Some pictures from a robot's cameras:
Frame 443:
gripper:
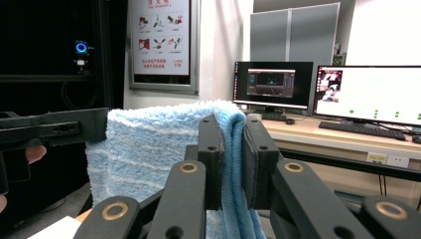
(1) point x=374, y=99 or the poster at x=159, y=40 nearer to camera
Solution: Point x=374, y=99.
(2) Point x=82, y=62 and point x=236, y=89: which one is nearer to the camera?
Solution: Point x=82, y=62.
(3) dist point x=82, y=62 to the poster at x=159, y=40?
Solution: 0.54 metres.
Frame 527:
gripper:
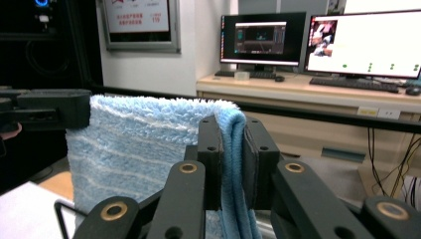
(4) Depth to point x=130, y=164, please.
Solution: 0.15 metres.
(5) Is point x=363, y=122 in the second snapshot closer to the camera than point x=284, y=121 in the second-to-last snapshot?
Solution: Yes.
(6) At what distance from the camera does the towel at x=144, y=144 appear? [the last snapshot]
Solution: 0.14 metres.
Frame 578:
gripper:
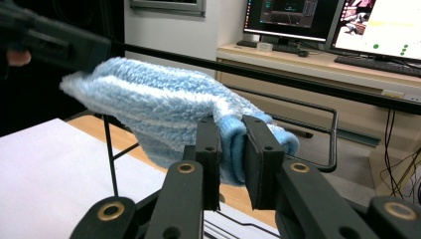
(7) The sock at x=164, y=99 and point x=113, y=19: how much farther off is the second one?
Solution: 1.39 metres.
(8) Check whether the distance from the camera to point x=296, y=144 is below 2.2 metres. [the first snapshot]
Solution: Yes.
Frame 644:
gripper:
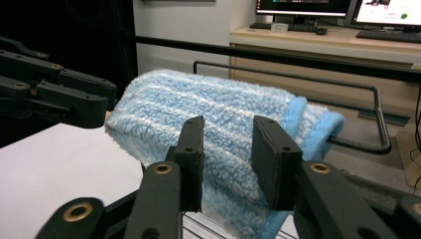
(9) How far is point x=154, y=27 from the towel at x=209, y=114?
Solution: 1.68 metres.
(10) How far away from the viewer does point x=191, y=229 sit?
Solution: 0.35 metres.
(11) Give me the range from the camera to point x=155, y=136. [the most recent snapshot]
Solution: 0.14 metres.
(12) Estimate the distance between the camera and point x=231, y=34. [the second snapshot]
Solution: 1.66 metres.
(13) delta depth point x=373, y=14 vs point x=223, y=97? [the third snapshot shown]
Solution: 1.12 metres.
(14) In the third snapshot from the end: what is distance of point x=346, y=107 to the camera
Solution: 1.11 metres.
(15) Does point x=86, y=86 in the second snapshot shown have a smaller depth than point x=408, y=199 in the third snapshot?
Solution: No.
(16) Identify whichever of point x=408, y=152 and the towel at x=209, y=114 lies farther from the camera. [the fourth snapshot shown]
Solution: Point x=408, y=152.
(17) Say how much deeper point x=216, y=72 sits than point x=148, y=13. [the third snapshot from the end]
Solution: 0.23 metres.
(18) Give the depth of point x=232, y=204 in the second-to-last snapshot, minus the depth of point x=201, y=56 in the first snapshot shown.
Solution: -1.04 metres.
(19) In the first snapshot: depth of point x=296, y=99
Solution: 1.65 metres.
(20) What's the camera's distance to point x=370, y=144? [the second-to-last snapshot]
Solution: 1.18 metres.
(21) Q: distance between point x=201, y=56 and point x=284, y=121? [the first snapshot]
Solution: 0.75 metres.
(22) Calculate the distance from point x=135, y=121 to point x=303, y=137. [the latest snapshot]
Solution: 0.11 metres.
